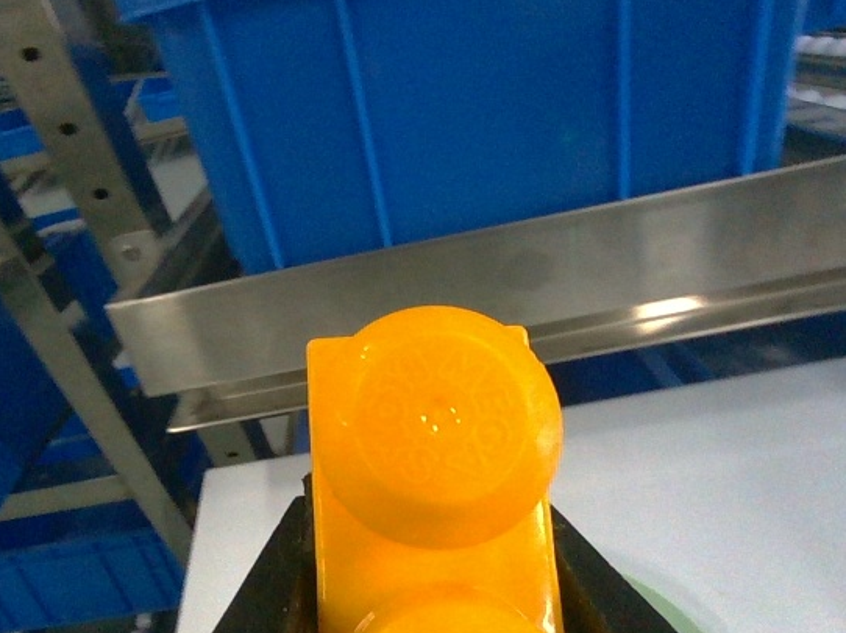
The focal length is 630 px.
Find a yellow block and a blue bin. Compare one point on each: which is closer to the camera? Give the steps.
Yellow block: at (436, 526), depth: about 7.1 cm
Blue bin: at (472, 102), depth: about 33.1 cm
Comparison: 7.1 < 33.1
Answer: yellow block
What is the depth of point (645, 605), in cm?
7.2
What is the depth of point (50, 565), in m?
0.916
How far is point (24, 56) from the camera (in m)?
0.416
